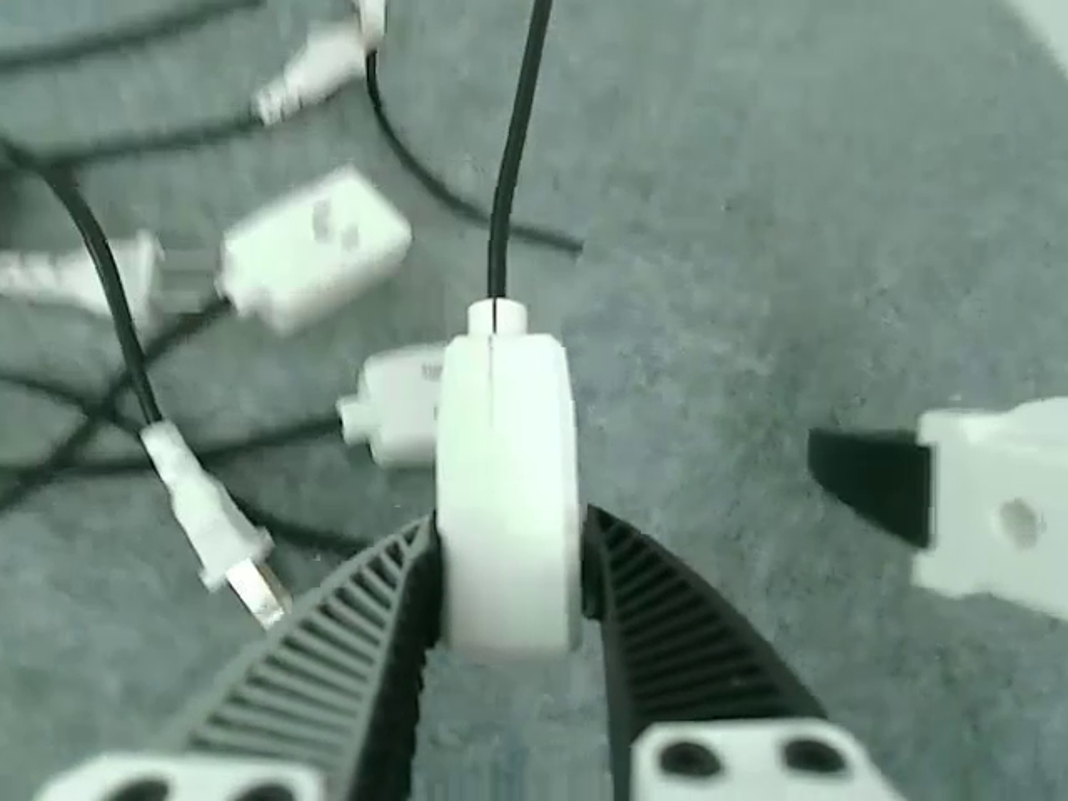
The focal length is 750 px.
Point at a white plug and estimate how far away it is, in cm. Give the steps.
Pixel: (324, 242)
Edges: (230, 298), (392, 206)
Size in pixels = √((392 − 230)² + (298 − 206)²) = 186 px
Physical size ≈ 5.8 cm
Distance = focal length × physical size / size in pixels = 750 × 5.8 / 186 = 23.4 cm
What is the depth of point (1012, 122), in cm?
46.0
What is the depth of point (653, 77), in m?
0.350
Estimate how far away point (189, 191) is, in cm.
23.7
